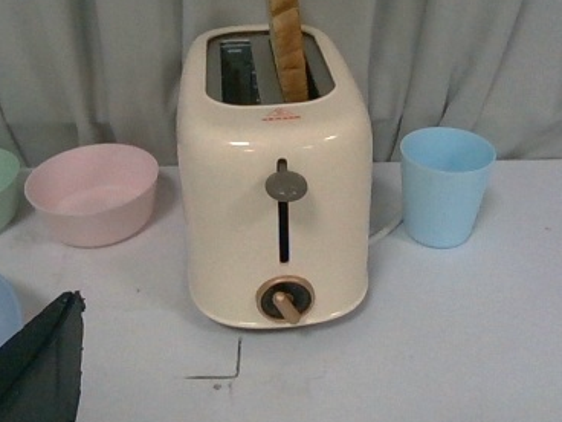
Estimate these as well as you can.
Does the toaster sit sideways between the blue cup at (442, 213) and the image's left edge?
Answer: Yes
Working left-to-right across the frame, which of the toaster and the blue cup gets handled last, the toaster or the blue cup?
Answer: The blue cup
